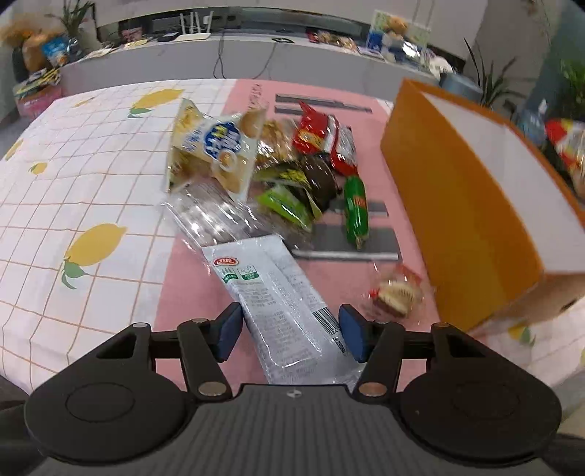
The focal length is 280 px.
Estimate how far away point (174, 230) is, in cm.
23.8
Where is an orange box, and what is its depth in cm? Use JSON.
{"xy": [457, 205], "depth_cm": 19.6}
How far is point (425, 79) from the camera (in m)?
1.23
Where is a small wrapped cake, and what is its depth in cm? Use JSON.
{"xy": [397, 295], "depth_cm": 19.2}
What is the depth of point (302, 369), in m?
0.13
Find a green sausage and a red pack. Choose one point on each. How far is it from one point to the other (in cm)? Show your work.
Green sausage: at (355, 209), depth: about 24.8 cm
Red pack: at (322, 136), depth: about 28.7 cm
Gap across the image: about 9.1 cm
Depth gap = 28.7 - 24.8 = 3.9 cm
Total distance = sqrt(gap across the image^2 + depth gap^2) = sqrt(9.1^2 + 3.9^2) = 9.9 cm
